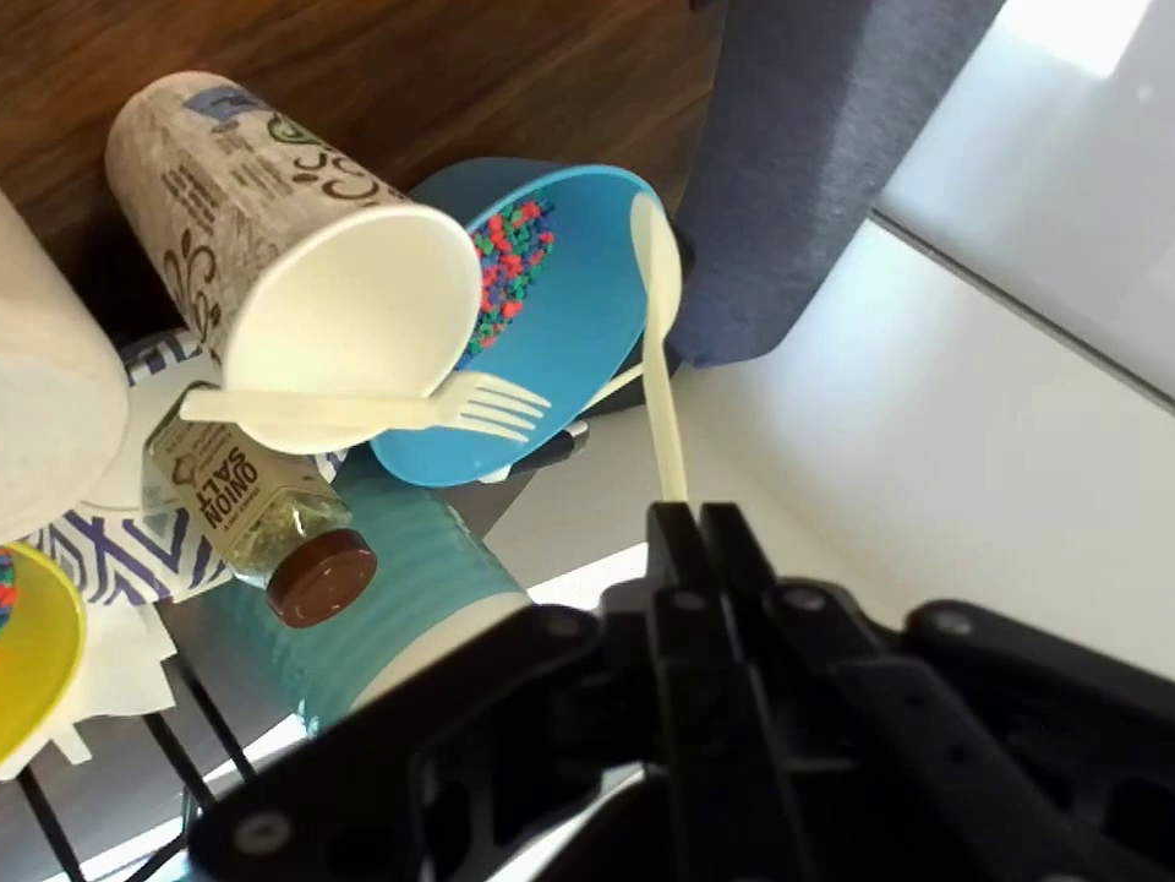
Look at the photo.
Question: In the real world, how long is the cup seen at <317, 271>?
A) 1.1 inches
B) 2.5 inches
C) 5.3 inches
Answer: C) 5.3 inches

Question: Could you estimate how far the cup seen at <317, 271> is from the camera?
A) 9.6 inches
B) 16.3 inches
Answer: A) 9.6 inches

